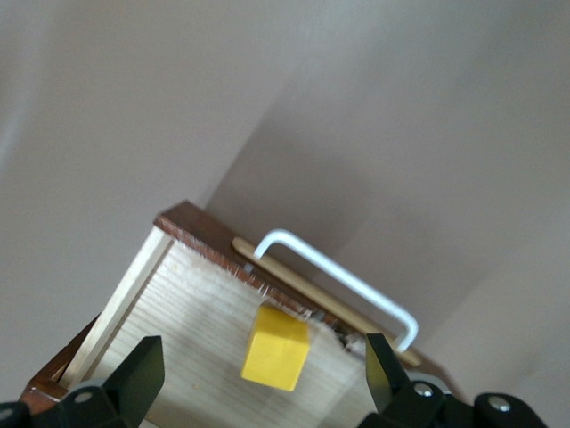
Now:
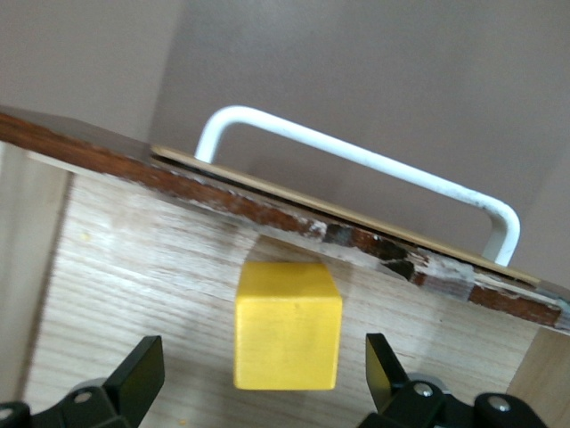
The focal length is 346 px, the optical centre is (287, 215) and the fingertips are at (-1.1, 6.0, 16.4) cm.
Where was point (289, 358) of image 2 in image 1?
[272, 369]
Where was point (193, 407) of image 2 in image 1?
[205, 379]
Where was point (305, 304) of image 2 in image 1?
[290, 344]
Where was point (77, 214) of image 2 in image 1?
[174, 254]
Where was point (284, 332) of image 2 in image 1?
[274, 355]
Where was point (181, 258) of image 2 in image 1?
[225, 293]
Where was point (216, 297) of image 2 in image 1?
[238, 320]
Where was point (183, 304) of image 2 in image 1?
[218, 319]
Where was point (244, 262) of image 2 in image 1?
[260, 305]
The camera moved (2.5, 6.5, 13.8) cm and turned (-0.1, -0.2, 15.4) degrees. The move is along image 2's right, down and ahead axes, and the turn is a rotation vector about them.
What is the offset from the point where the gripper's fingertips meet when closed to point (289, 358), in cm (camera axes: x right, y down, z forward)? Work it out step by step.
In image 1: (272, 369)
Lens distortion: small, but the shift is too small to rely on once the turn is undone
Depth by eye ≈ 15.8 cm
Right of the camera = (x − centre x) × depth / focal length = (289 − 287) × 15.8 / 346 = 0.1 cm
Down from the camera = (y − centre y) × depth / focal length = (358 − 215) × 15.8 / 346 = 6.5 cm
Offset = (right, down, depth) − fingertips = (0.1, 6.5, 15.8) − (-1.1, 6.0, 16.4) = (1.2, 0.5, -0.6) cm
If I closed now, would that point be between the fingertips? yes
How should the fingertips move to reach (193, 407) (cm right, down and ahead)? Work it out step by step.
In image 1: (205, 379)
Lens distortion: small
Corrected for the turn = (205, 379) rotated by (0.1, 0.2, -15.4) degrees = (253, 394)
Disparity in x = 253 − 193 = 60 px
Pixels from centre = 253 − 287 = -34 px
Depth = (focal length × move right − pixels from centre × move ahead) / disparity = (346 × 2.5 − (-34) × 13.8) / 60 = (865 − (-469.2)) / 60 = 1334.2 / 60 = 22.2 cm
Right of the camera = (x − centre x) × depth / focal length = (193 − 287) × 22.2 / 346 = -6.0 cm
Down from the camera = (y − centre y) × depth / focal length = (407 − 215) × 22.2 / 346 = 12.3 cm
Offset = (right, down, depth) − fingertips = (-6.0, 12.3, 22.2) − (-1.1, 6.0, 16.4) = (-4.9, 6.3, 5.8) cm
If I closed now, would that point be between the fingertips? no
